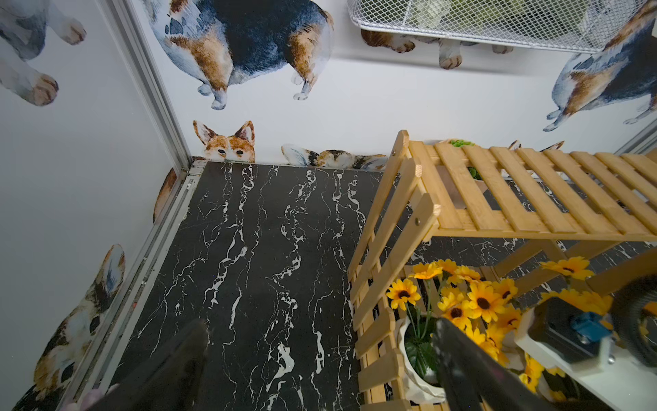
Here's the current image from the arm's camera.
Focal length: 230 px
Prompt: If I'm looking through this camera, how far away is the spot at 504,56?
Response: Approximately 0.462 metres

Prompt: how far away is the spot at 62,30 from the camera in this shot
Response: Approximately 0.302 metres

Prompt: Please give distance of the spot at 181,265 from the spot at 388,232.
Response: Approximately 0.377 metres

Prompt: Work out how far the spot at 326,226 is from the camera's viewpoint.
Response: Approximately 0.499 metres

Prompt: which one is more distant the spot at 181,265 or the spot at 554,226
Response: The spot at 181,265

